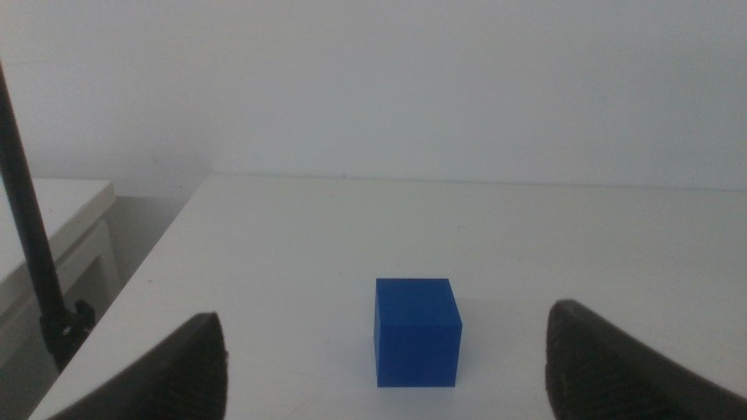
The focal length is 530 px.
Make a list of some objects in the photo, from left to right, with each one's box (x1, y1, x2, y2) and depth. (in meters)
- black pole: [0, 64, 93, 371]; 0.482 m
- blue cube: [375, 279, 462, 387]; 0.318 m

